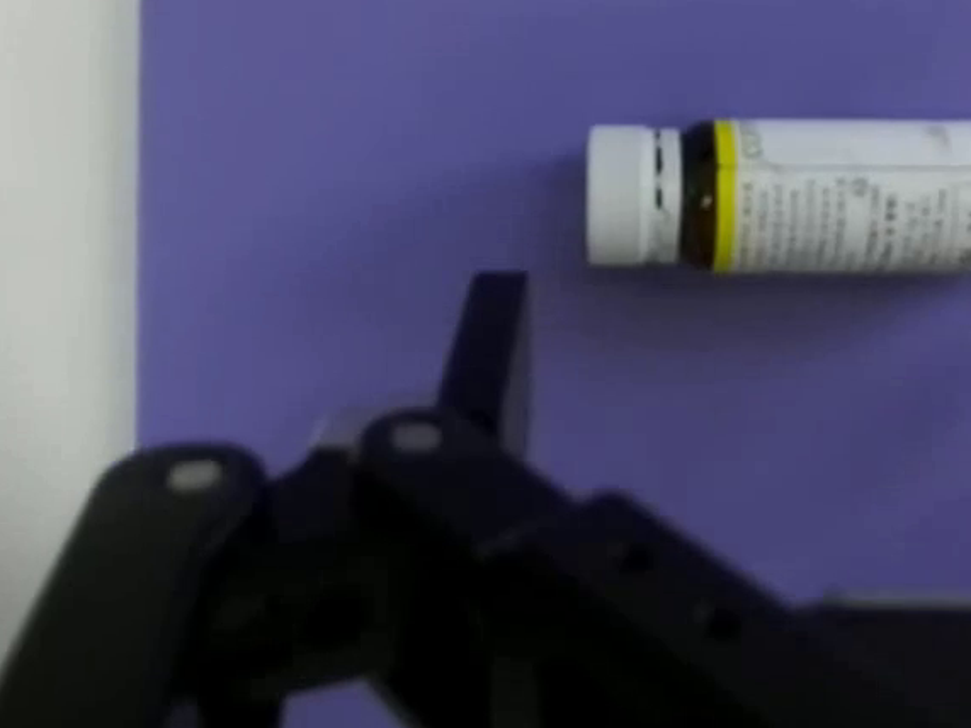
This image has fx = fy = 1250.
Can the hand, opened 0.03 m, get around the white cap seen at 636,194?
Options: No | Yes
Yes
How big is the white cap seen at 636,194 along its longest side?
2.1 cm
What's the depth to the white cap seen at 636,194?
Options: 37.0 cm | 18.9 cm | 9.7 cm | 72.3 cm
18.9 cm
